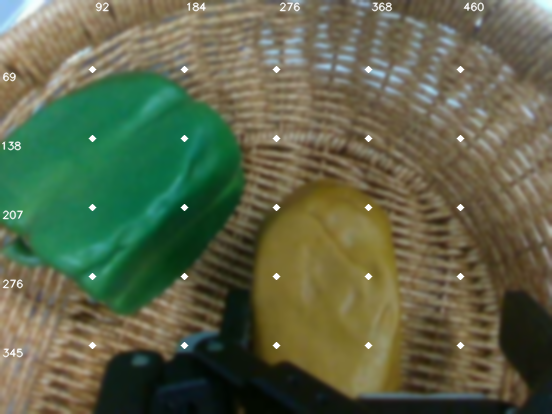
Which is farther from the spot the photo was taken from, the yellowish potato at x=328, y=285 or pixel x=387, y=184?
pixel x=387, y=184
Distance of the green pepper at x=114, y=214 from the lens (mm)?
~163 millimetres
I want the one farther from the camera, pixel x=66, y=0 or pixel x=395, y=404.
pixel x=66, y=0
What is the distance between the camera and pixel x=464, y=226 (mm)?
~211 millimetres
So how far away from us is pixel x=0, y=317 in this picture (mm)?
~203 millimetres
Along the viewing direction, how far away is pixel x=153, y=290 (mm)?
~190 millimetres
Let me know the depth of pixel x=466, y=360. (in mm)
~208 millimetres
